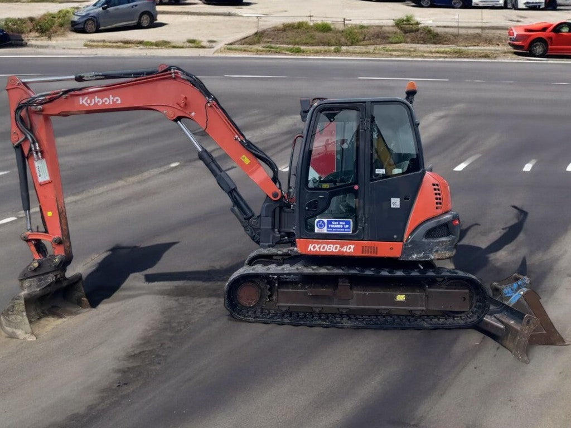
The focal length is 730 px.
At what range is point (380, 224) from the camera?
9.78 meters

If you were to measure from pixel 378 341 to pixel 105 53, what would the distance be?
83.7 ft

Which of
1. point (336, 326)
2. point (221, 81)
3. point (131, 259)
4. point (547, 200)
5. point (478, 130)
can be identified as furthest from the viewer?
point (221, 81)

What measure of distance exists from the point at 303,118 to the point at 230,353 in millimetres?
3357

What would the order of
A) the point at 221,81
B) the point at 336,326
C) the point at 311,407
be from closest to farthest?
the point at 311,407, the point at 336,326, the point at 221,81

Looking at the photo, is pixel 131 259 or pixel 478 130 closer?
pixel 131 259

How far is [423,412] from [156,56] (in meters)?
25.6

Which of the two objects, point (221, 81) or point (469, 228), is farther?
point (221, 81)

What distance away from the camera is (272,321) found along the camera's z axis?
1007 centimetres

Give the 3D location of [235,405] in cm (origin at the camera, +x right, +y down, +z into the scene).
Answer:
(-56, 214, 814)

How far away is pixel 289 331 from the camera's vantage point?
9.91 m

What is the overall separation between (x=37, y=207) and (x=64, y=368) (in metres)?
7.14

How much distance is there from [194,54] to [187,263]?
21.1 m

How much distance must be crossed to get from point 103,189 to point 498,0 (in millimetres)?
34231

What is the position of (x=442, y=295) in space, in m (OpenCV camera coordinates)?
(2.16, 1.11, 10.05)

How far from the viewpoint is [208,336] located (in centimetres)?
980

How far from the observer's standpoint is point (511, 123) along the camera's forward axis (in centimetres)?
2091

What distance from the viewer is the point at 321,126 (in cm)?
970

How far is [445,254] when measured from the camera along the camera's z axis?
9.96 m

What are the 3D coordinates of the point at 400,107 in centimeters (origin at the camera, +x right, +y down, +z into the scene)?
(150, -140, 960)

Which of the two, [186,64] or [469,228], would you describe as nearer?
[469,228]

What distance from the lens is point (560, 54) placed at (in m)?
32.0

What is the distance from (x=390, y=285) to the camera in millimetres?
10180
